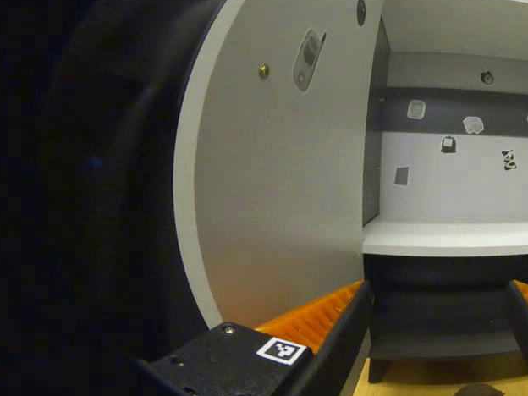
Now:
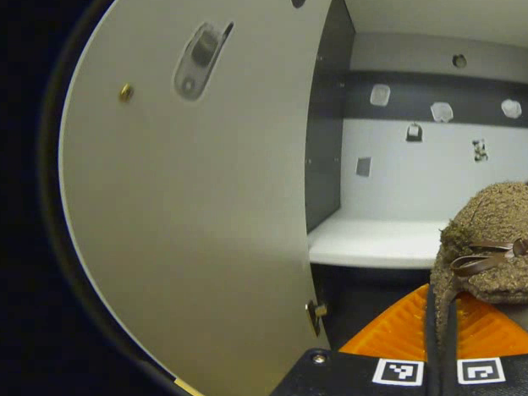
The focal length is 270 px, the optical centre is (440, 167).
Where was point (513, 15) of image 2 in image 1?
out of view
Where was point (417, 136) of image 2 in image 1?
[451, 147]
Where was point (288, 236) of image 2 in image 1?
[348, 228]
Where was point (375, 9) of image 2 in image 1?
[409, 30]
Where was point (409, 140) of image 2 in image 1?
[443, 151]
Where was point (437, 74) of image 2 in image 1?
[467, 90]
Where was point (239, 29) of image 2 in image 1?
[329, 39]
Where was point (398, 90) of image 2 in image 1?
[432, 105]
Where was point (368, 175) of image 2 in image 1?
[406, 183]
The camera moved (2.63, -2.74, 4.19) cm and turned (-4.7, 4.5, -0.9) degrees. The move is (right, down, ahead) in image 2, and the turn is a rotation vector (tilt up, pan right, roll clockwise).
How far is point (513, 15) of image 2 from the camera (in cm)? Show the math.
Match in image 1: out of view, so can't triangulate
Depth by eye ≈ 42.2 cm
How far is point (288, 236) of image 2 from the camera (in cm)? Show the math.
Match in image 1: (348, 228)
Lens distortion: too large to triangulate
Depth by eye ≈ 21.3 cm
